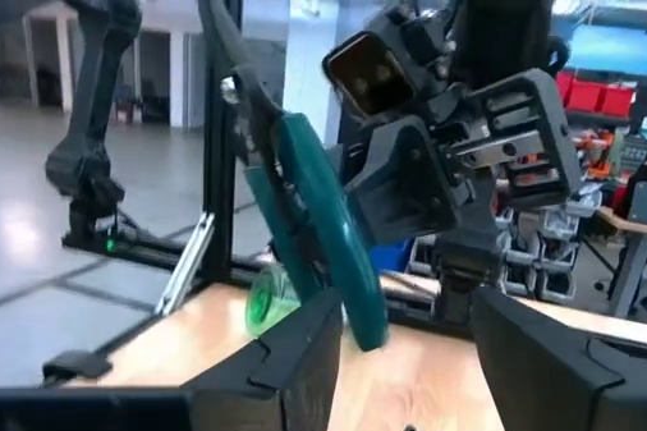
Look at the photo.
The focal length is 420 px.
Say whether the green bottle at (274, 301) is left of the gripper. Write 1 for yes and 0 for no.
1
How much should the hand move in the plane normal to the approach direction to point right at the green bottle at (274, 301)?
Left: 11.5 centimeters, down: 18.2 centimeters.
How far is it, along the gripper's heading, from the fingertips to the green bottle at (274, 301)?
Roughly 32.0 centimeters.
